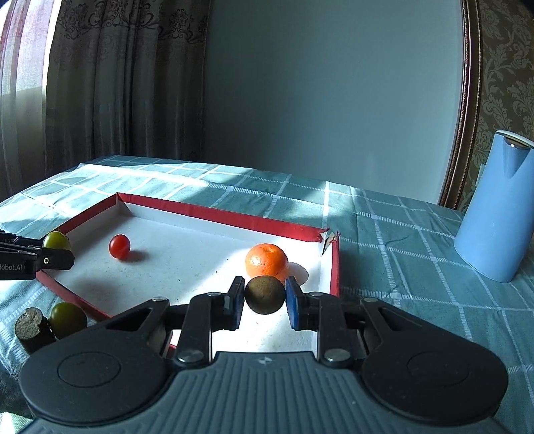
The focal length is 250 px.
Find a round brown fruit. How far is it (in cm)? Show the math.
Location: (265, 295)
Edges: (264, 275), (264, 314)
Apparent span = 314 − 275 = 39 px
Real span ≈ 2.1 cm
Depth = focal length × real span ÷ apparent span = 250 × 2.1 ÷ 39 = 13.5 cm
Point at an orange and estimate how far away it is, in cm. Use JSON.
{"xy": [266, 262], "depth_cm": 23.5}
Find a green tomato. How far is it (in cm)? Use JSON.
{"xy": [57, 240], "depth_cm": 17.3}
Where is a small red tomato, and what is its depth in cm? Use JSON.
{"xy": [119, 246], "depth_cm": 24.5}
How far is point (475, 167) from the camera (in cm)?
64.8
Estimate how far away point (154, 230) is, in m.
0.317
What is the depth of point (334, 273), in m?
0.228
